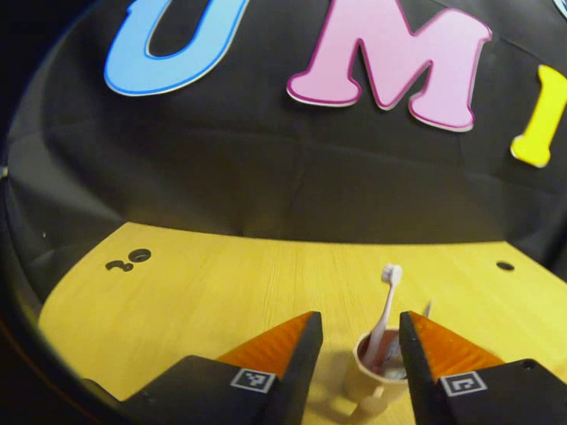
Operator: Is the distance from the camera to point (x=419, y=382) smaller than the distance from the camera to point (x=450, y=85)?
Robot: yes
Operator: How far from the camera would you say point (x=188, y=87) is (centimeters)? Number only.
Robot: 37.2
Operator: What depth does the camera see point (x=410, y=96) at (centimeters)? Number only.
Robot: 34.5
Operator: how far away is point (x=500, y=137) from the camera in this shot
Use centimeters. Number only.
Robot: 34.9
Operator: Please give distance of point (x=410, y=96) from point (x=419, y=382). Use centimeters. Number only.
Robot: 45.0
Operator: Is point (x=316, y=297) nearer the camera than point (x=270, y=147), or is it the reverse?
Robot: point (x=316, y=297)
